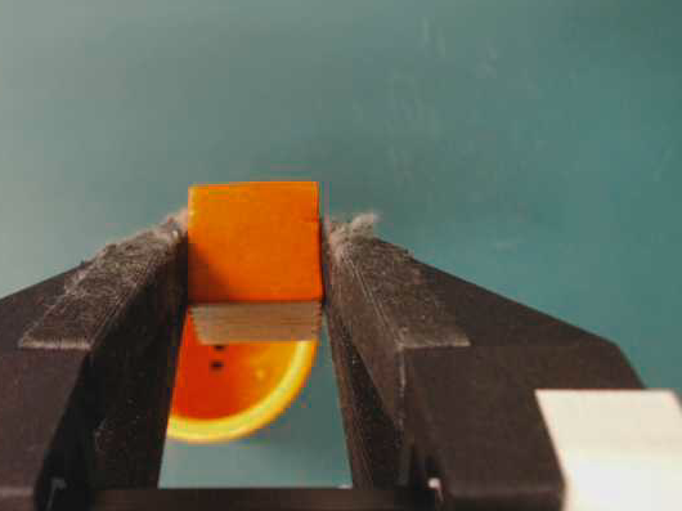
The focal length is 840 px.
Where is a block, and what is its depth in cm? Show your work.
Location: (254, 269)
Opposite edges: (188, 264), (319, 259)
Apparent size = √((319 − 188)² + (264 − 259)²) = 131 px
Physical size ≈ 2.2 cm
Distance = focal length × physical size / apparent size = 840 × 2.2 / 131 = 14.1 cm
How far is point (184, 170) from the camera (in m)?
0.300
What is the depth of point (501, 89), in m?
0.310
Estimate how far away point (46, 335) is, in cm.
9.4
